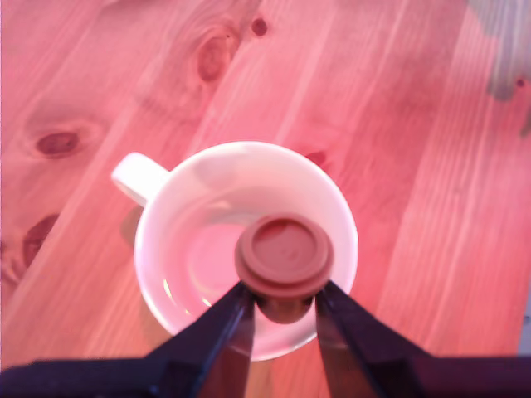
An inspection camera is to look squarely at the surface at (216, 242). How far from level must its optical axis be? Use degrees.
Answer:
88
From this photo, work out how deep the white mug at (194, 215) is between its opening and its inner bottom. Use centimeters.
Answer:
7.3
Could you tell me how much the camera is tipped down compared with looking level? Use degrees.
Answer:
74
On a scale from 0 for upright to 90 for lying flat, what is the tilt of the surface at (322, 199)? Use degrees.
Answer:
22
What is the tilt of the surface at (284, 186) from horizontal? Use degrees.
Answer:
78
